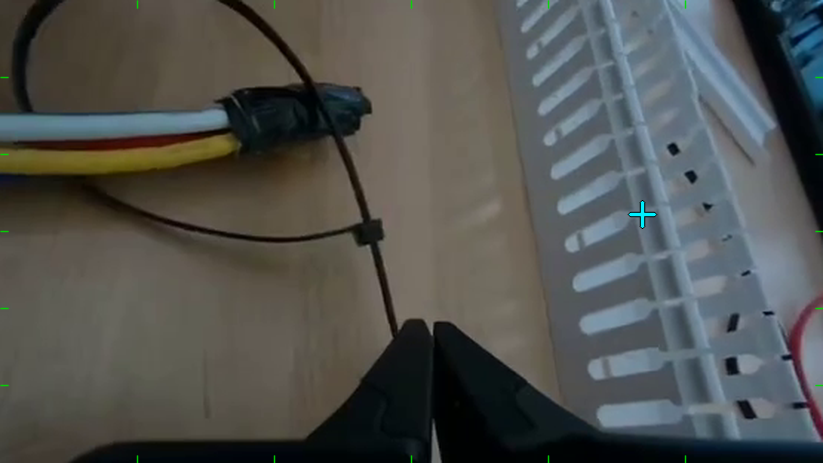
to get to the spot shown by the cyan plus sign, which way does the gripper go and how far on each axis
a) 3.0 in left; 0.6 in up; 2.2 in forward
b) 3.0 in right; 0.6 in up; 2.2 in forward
b) 3.0 in right; 0.6 in up; 2.2 in forward
